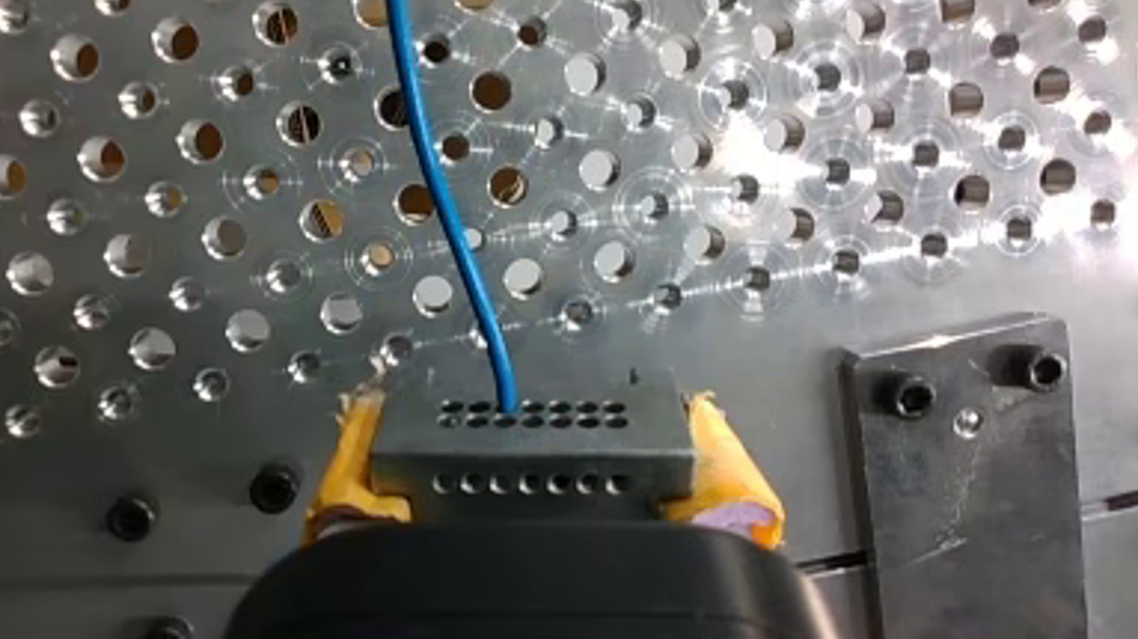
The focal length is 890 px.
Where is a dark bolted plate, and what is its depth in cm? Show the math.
Pixel: (964, 474)
Edge pixels: (859, 487), (1075, 473)
Size in pixels = √((1075 - 859)² + (487 - 473)²) = 216 px
Real size ≈ 5.1 cm
Depth = focal length · real size / size in pixels = 890 · 5.1 / 216 = 21.0 cm
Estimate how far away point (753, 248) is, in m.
0.197
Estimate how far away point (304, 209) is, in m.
0.188
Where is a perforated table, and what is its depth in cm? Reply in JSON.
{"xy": [108, 224], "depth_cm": 18.5}
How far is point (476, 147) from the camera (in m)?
0.188
